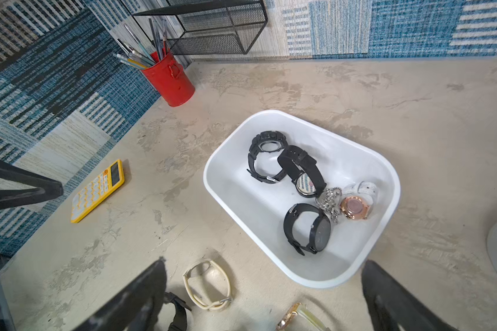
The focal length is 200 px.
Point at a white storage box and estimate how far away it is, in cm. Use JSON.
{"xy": [257, 203], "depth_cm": 32.8}
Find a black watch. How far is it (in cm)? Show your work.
Position in the image: (308, 180)
Opposite edges: (287, 147), (319, 195)
Apparent size = √((319 − 287)² + (195 − 147)²) = 58 px
Real size ≈ 8.1 cm
Distance = focal length × real size / apparent size = 200 × 8.1 / 58 = 27.9 cm
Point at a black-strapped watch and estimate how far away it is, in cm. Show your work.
Position in the image: (319, 233)
Opposite edges: (290, 243), (324, 213)
Apparent size = √((324 − 290)² + (243 − 213)²) = 45 px
Real size ≈ 5.8 cm
Distance = focal length × real size / apparent size = 200 × 5.8 / 45 = 25.8 cm
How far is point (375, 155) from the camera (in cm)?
23.6
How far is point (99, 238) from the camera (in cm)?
40.0
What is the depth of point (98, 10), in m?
0.550
